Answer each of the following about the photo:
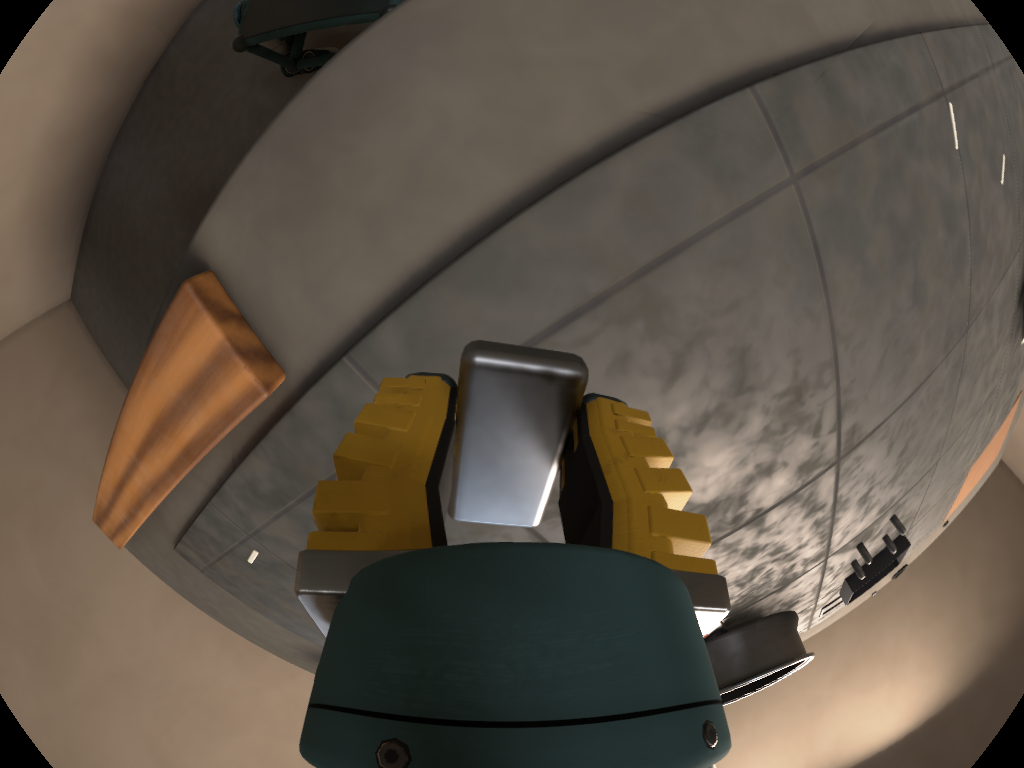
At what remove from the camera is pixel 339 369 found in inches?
8.48

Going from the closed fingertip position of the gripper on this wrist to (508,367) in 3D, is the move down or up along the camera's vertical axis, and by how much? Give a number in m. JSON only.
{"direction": "up", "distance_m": 0.024}

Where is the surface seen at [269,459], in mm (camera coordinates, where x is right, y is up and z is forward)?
(-208, -65, 257)

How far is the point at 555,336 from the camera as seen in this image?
0.21m

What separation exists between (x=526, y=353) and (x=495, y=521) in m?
0.07

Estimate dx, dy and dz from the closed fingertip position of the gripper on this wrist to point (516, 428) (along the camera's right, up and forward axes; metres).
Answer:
(0.001, 0.005, -0.002)

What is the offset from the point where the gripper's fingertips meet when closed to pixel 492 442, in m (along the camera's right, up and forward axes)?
(-0.007, 0.000, 0.000)

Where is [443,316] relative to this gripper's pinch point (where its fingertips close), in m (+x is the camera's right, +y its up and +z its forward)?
(-0.039, 0.057, 0.083)

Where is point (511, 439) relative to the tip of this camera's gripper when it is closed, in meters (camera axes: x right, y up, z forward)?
(0.000, 0.001, 0.000)

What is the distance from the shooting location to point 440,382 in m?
0.11

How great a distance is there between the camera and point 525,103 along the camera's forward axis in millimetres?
147

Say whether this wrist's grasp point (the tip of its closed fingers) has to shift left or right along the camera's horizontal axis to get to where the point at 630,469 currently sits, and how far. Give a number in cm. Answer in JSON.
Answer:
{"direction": "right", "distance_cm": 3.0}

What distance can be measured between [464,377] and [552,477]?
0.165 feet

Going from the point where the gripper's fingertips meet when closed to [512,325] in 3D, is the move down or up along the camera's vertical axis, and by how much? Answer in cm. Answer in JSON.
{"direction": "up", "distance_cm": 5.2}

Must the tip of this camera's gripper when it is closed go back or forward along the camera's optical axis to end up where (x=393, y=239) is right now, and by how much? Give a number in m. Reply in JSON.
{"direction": "forward", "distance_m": 0.066}

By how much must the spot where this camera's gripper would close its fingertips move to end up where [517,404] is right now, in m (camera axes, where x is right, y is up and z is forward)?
(0.002, 0.013, -0.007)

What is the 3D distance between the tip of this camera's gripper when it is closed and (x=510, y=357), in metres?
0.03

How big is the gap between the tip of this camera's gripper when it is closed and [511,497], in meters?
0.03

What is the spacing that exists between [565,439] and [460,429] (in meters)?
0.04

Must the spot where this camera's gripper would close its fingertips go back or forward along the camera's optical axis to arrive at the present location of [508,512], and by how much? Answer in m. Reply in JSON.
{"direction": "forward", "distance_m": 0.018}
